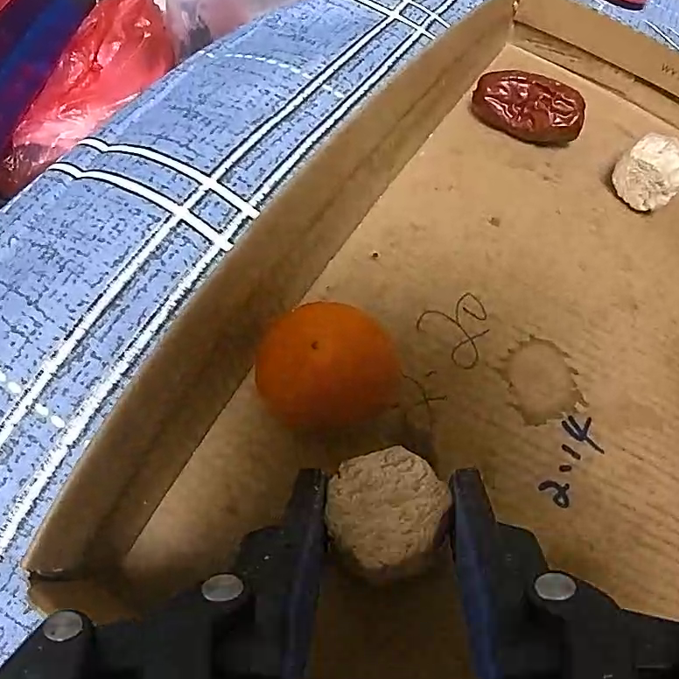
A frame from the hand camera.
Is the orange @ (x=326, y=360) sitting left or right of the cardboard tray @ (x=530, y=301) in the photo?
Left

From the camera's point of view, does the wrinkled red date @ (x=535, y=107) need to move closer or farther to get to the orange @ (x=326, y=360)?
Closer

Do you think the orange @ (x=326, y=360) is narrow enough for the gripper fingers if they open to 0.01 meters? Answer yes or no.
No

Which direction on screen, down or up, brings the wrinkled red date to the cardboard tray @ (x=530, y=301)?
Down

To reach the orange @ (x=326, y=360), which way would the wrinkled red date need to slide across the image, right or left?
Left

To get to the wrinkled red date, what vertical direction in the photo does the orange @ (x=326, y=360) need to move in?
Up

